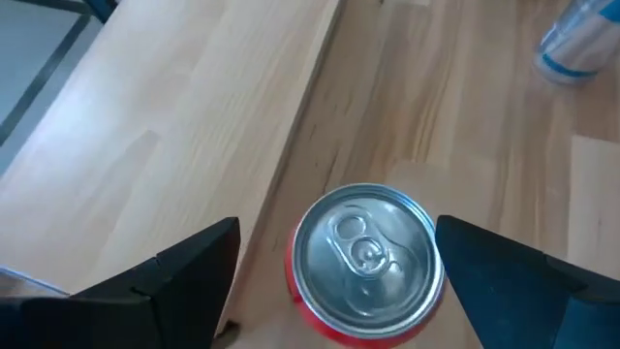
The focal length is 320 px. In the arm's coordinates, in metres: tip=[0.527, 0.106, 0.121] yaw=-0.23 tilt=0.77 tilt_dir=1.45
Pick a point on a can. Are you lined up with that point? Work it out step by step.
Can: at (388, 286)
Where the gripper would land if lowered straight down: (346, 276)
Gap right in the image: about 0.015 m
Gap up in the image: about -0.018 m
Image right, in the arm's axes = (cos(yaw), sin(yaw)) = (cos(-0.23), sin(-0.23)) = (0.974, -0.228)
Image up, in the arm's axes = (-sin(yaw), cos(yaw)) = (0.228, 0.974)
Move = gap right * image right + gap up * image up = 0.015 * (0.974, -0.228) + (-0.018) * (0.228, 0.974) = (0.011, -0.021) m
New position = tip + move = (0.527, 0.106) + (0.011, -0.021) = (0.538, 0.085) m
Length of the move = sqrt(0.011^2 + (-0.021)^2) = 0.024 m
Lined up (within 0.02 m)? 0.024 >= 0.02, so no
